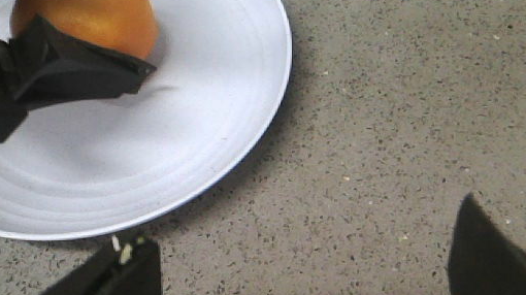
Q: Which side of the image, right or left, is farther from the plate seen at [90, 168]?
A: right
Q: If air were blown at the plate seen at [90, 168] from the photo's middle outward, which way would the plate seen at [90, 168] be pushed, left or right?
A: left
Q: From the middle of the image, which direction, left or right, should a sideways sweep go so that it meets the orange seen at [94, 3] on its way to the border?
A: left
